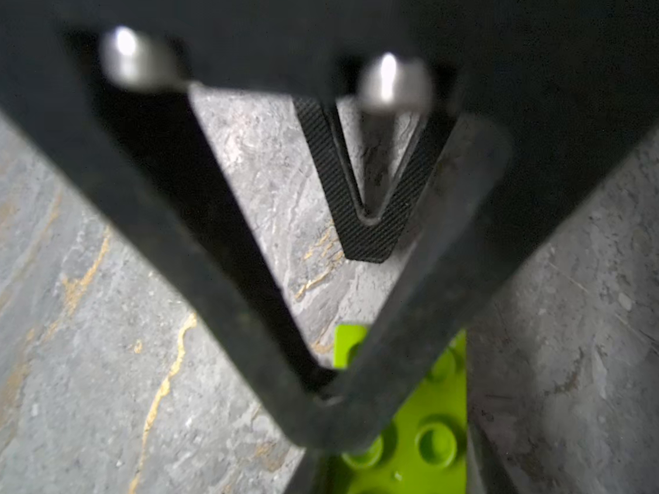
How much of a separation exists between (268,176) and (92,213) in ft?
0.223

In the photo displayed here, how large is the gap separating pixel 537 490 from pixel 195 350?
0.129m

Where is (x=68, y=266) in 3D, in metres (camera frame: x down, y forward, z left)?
(0.006, 0.168, 0.095)

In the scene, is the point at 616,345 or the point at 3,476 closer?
the point at 616,345

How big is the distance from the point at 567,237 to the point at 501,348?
4.5cm

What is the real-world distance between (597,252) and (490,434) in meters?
0.072

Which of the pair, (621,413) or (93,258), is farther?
(93,258)

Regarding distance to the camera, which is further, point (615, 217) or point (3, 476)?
point (3, 476)

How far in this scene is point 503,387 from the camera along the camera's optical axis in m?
0.132

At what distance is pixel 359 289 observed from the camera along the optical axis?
0.145 meters

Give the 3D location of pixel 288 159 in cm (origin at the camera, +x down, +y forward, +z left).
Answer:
(-3.1, 15.4, 1.4)

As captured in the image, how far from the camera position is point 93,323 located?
0.538 ft

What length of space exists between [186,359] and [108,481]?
0.047 meters

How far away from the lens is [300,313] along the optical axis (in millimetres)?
149

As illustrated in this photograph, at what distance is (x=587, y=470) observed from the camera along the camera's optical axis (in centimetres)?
12.4

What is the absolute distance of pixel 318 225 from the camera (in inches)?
5.89

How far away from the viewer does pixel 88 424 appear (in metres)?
0.161

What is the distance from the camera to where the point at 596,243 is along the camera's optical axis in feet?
0.422

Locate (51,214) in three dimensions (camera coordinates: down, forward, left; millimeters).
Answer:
(-12, 171, 103)

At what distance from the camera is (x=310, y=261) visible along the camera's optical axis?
0.489 feet

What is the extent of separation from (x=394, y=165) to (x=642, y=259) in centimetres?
9.7
